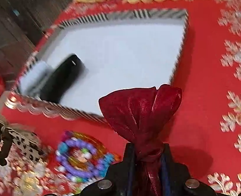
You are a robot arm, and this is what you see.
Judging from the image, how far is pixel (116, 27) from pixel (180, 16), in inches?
The distance is about 5.8 inches.
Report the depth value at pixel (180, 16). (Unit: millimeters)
300 millimeters.
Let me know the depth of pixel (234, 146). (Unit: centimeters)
Roughly 18.1 centimeters from the viewpoint.
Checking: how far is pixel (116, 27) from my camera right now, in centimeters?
It's roughly 38.7 centimeters from the lens.
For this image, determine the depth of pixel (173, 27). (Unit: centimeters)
32.1 centimeters, roughly.
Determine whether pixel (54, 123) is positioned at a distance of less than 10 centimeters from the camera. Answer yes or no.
No
